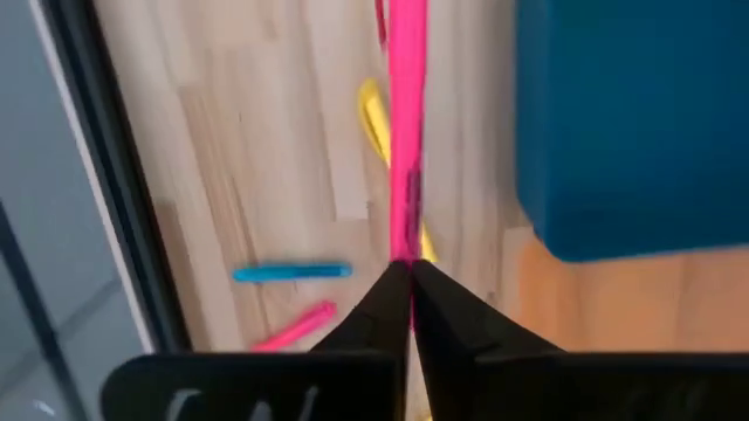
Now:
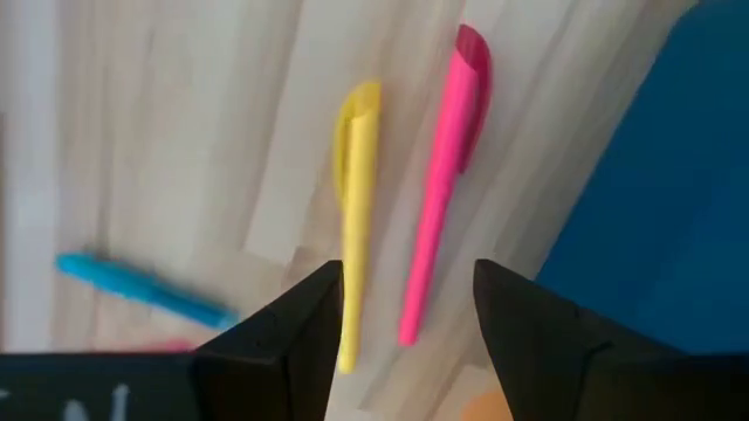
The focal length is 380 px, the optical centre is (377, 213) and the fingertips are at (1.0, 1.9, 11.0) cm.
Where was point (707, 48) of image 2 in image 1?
out of view
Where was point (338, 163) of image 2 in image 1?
[370, 134]
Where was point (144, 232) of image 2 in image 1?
[274, 237]
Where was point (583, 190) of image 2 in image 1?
[515, 104]
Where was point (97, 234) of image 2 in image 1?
[247, 254]
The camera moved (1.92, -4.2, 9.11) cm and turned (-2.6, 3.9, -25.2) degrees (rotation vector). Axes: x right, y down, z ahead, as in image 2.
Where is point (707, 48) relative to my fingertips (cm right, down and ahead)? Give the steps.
Same point in image 1: out of view, so can't triangulate
Estimated depth: about 13.3 cm
Right of the camera: about 11.7 cm
Down from the camera: about -5.9 cm
Offset = (right, down, depth) - fingertips = (11.7, -5.9, 13.3) - (1.0, 1.9, 11.0) = (10.7, -7.8, 2.3) cm
Between the fingers? no
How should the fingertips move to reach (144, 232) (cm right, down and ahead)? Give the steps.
Same point in image 1: (274, 237)
Lens distortion: small
With the camera's turn undone = (274, 237) rotated by (2.6, -3.9, 25.2) degrees = (250, 168)
Shift in x = 250 - 144 = 106 px
Pixels from centre = 250 - 377 = -127 px
Depth = (focal length * move right - pixels from centre * move ahead) / shift = (380 * 1.92 - (-127) * 9.11) / 106 = (729.6 - (-1156.97)) / 106 = 1886.57 / 106 = 17.8 cm
Right of the camera = (x - centre x) * depth / focal length = (144 - 377) * 17.8 / 380 = -10.9 cm
Down from the camera = (y - centre y) * depth / focal length = (232 - 213) * 17.8 / 380 = 0.9 cm
Offset = (right, down, depth) - fingertips = (-10.9, 0.9, 17.8) - (1.0, 1.9, 11.0) = (-11.9, -1.0, 6.8) cm
Between the fingers? no
